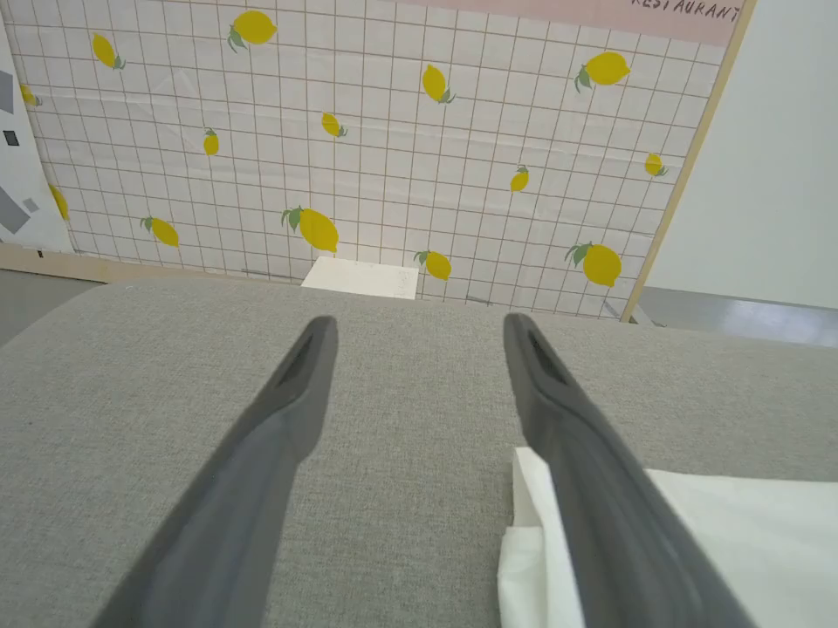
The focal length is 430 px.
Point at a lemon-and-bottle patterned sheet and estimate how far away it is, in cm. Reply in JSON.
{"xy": [477, 133], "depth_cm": 77.6}
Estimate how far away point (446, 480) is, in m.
0.229
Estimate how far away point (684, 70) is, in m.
0.693
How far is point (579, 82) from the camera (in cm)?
71.7
